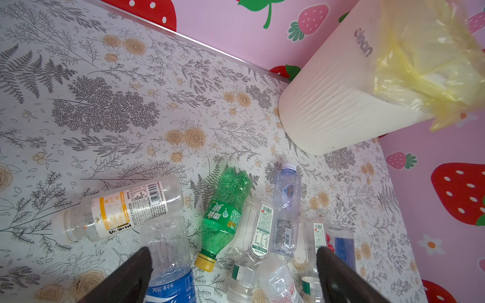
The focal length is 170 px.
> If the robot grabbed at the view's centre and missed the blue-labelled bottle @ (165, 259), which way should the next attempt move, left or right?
left
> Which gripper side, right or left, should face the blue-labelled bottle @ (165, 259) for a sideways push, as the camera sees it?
left
